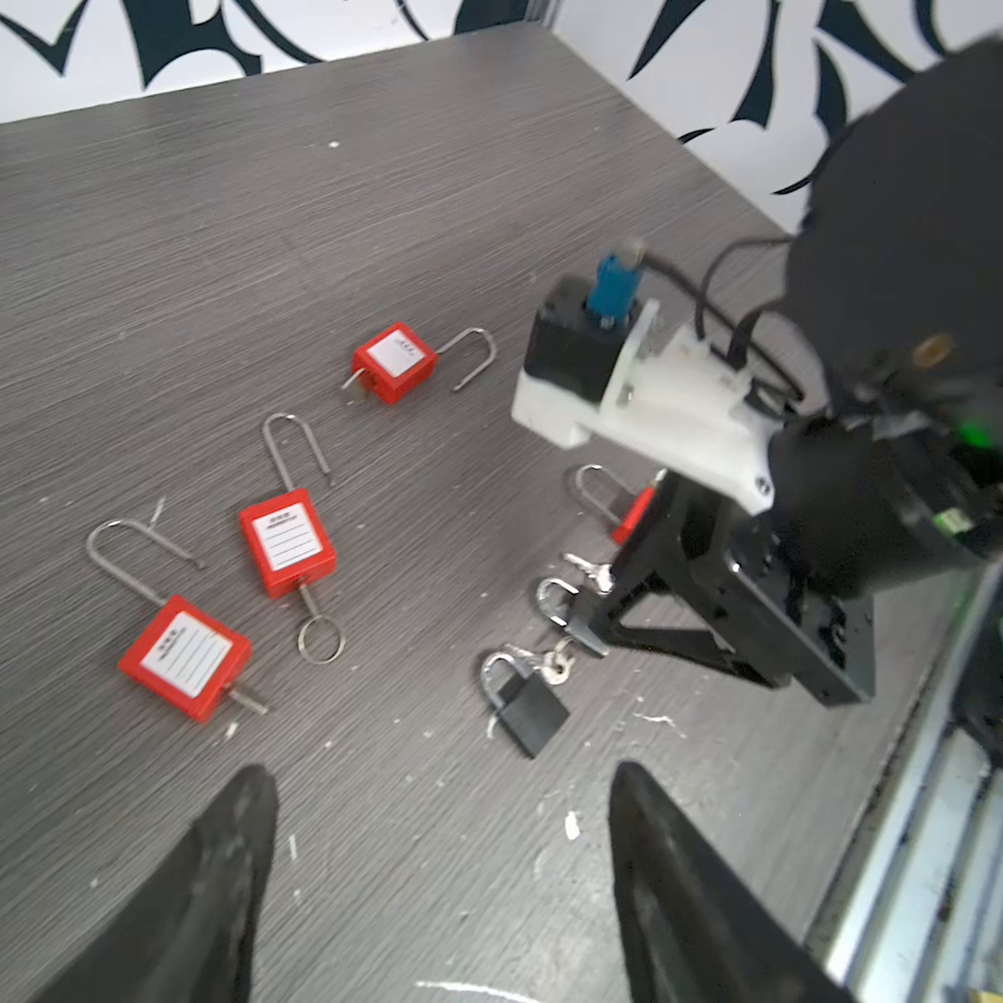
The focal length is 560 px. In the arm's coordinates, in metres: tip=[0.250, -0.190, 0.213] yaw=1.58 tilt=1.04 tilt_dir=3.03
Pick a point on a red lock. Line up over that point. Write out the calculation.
Red lock: at (394, 360)
Going straight down, the gripper lands at: (342, 837)
Offset right in the picture ≈ 0.012 m
Offset up in the picture ≈ 0.257 m
Picture right, in the arm's axes = (cos(yaw), sin(yaw)) = (cos(1.58), sin(1.58)) = (-0.009, 1.000)
Picture up, in the arm's axes = (-sin(yaw), cos(yaw)) = (-1.000, -0.009)
Move = offset right × picture right + offset up × picture up = 0.012 × (-0.009, 1.000) + 0.257 × (-1.000, -0.009) = (-0.257, 0.010) m
Goal = tip + move = (0.250, -0.190) + (-0.257, 0.010) = (-0.007, -0.180) m
Length of the move = √((-0.257)² + 0.010²) = 0.257 m
Lined up before moving (within 0.02 m)? 0.257 ≥ 0.02, so no
